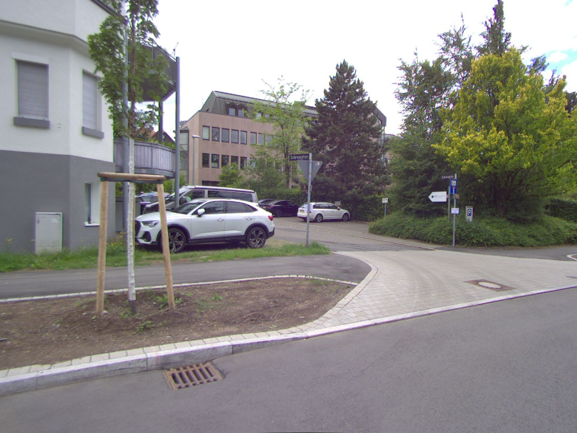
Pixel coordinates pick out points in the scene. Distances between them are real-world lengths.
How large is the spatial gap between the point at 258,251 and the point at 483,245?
1044 centimetres

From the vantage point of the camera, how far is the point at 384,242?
1488 centimetres

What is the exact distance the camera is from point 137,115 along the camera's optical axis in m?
4.81

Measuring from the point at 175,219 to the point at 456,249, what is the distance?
10510 mm

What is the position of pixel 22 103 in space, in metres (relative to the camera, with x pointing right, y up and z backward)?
(-6.49, 2.66, -9.02)

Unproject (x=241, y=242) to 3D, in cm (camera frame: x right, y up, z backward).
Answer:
(-159, -85, -1225)

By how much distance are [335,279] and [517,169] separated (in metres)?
15.1

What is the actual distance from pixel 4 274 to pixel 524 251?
51.1 ft

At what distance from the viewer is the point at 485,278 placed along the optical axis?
7998mm

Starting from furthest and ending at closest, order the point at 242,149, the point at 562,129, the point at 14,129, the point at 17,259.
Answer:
the point at 242,149 > the point at 562,129 > the point at 14,129 > the point at 17,259

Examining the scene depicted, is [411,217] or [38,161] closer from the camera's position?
[38,161]

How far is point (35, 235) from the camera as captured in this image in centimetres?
888

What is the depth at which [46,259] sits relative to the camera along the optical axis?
8176 mm

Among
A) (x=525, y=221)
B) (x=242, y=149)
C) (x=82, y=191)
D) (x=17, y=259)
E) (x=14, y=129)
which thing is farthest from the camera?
(x=242, y=149)

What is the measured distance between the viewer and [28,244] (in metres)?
9.01

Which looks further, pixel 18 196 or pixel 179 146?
pixel 179 146

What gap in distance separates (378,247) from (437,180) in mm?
7328

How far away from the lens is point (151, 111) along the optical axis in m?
4.95

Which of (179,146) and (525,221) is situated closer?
(179,146)

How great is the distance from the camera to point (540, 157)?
51.8 feet

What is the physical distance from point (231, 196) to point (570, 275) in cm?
975

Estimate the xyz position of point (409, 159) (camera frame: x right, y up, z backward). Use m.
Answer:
(6.23, 2.82, -17.99)

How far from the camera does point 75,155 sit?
9.56 m
